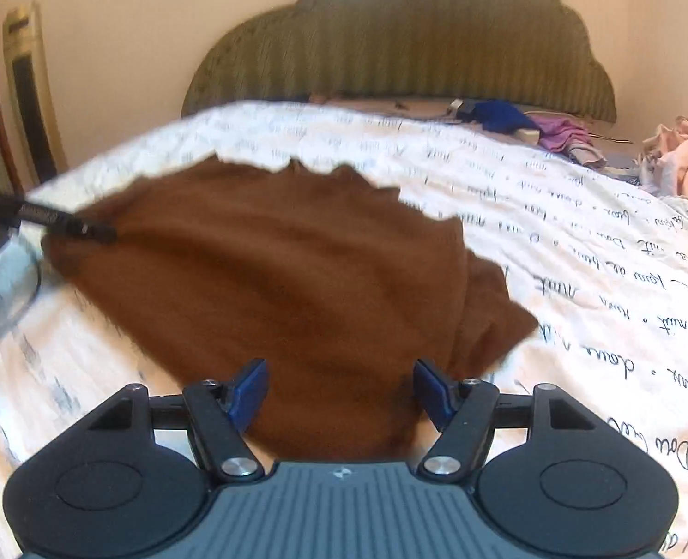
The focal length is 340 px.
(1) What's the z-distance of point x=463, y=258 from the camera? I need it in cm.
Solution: Approximately 25.1 centimetres.
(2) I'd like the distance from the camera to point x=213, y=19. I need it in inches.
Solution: Approximately 30.9 inches.
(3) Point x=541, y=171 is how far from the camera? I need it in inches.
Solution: Approximately 16.3 inches.
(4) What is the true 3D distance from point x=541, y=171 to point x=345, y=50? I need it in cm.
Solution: Approximately 83.9 centimetres.
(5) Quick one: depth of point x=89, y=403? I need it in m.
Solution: Approximately 0.164 metres.
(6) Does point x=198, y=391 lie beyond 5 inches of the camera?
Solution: No.
